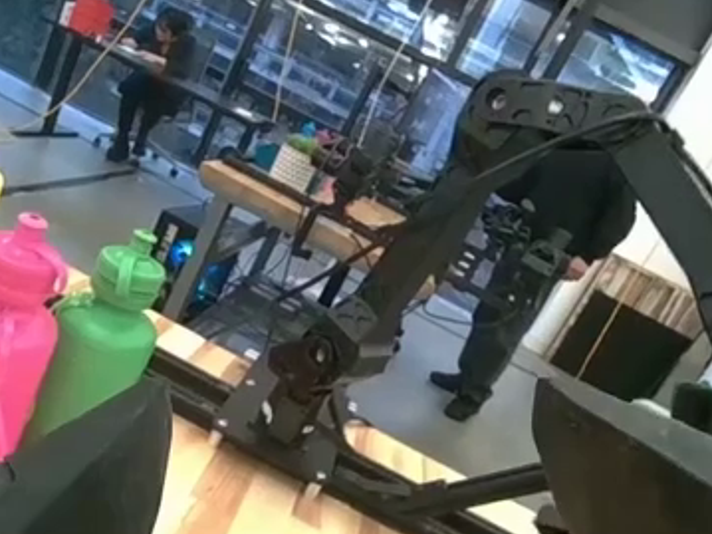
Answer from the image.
What's the distance to point (x=133, y=44) from the camera position?
Answer:
It's roughly 4.34 meters from the lens.
Of point (x=564, y=403) and point (x=635, y=68), is the latter farther from the camera? Answer yes or no.
Answer:
Yes
Would you say point (x=34, y=62) lies more than 11 meters from where the camera is? Answer yes or no.
Answer:
No
closer to camera: point (x=447, y=439) or point (x=175, y=130)?
Answer:
I'd say point (x=447, y=439).
